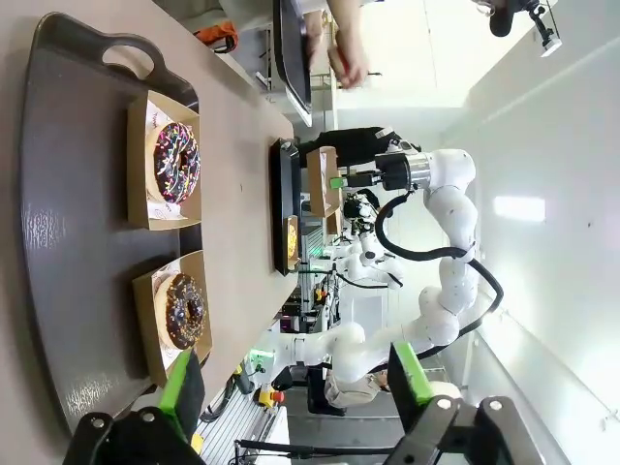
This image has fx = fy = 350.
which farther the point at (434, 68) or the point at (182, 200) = point at (434, 68)
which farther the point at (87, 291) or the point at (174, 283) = point at (174, 283)
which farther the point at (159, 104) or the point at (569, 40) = point at (569, 40)
